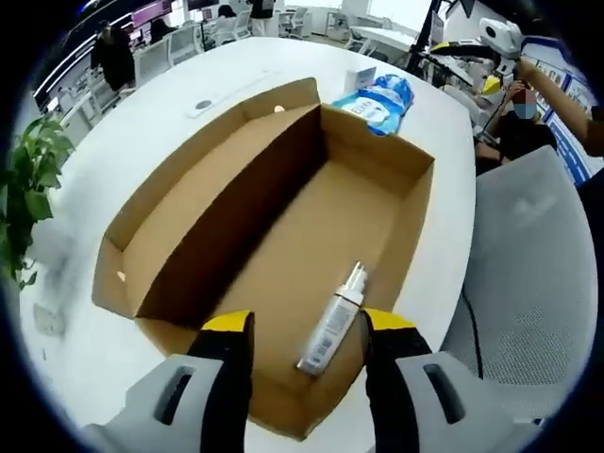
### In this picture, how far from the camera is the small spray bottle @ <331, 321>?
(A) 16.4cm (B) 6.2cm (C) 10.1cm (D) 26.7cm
(A)

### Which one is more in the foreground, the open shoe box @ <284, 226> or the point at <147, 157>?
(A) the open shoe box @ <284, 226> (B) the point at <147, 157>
(A)

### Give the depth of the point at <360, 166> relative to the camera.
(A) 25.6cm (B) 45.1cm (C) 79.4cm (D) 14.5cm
(A)

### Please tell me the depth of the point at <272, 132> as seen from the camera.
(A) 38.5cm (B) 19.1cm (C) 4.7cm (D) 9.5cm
(B)

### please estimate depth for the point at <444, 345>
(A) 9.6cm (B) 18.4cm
(B)

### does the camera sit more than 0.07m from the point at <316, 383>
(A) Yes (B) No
(A)

